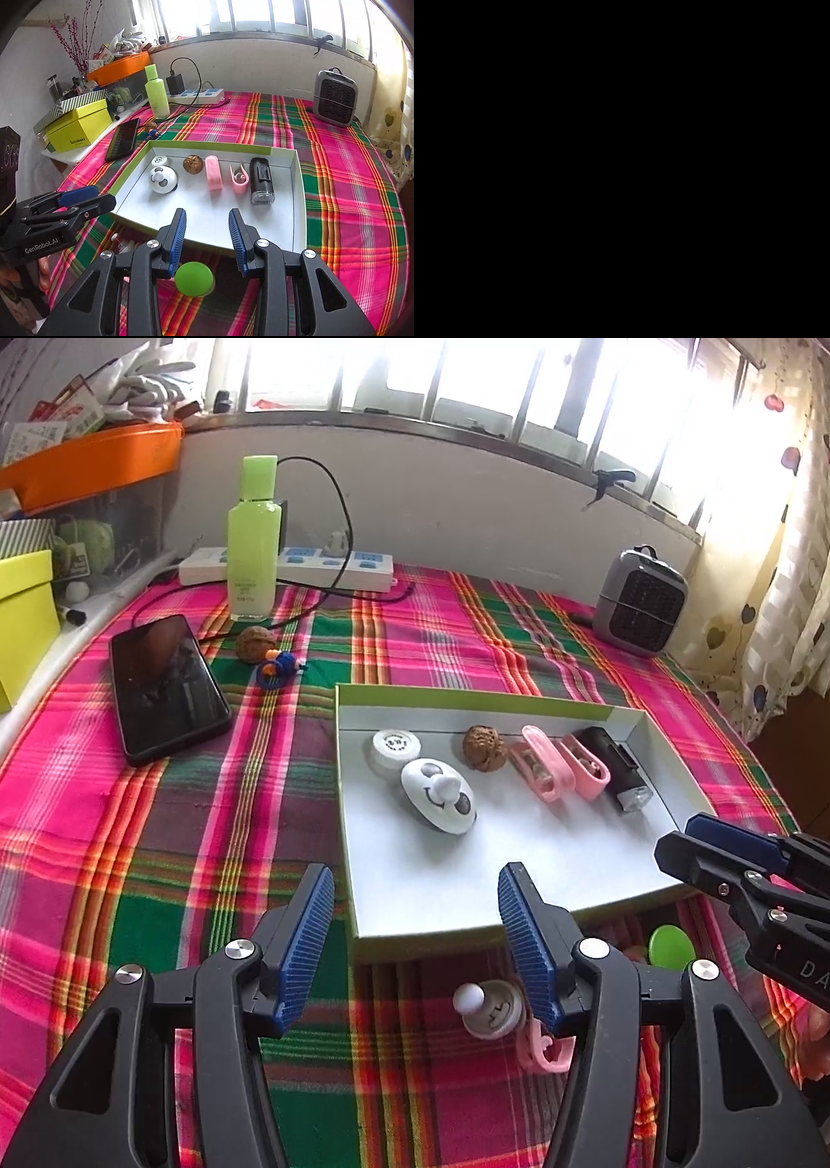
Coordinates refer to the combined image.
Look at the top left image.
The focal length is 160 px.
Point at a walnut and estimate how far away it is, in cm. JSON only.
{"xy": [193, 164], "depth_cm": 22.4}
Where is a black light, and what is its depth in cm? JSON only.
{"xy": [261, 181], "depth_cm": 18.3}
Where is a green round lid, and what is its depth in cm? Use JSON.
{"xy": [194, 282], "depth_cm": 11.2}
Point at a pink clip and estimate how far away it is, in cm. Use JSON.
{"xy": [239, 178], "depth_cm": 20.5}
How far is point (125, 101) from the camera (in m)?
0.529
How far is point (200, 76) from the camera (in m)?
0.551
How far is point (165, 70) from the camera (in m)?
0.571
